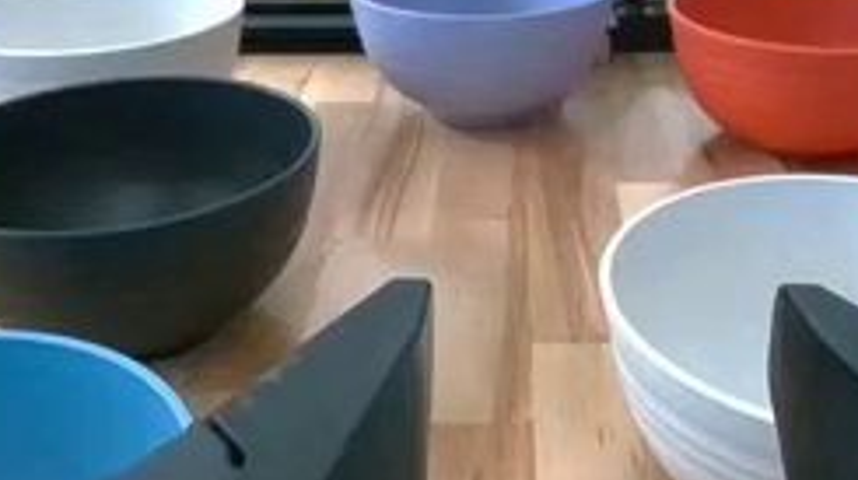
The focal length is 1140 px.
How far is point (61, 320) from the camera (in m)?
0.371
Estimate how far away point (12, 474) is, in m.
0.304
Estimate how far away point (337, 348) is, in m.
0.088
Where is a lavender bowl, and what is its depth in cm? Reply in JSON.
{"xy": [485, 22], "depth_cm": 56.0}
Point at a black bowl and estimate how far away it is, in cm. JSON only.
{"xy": [110, 197], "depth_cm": 46.8}
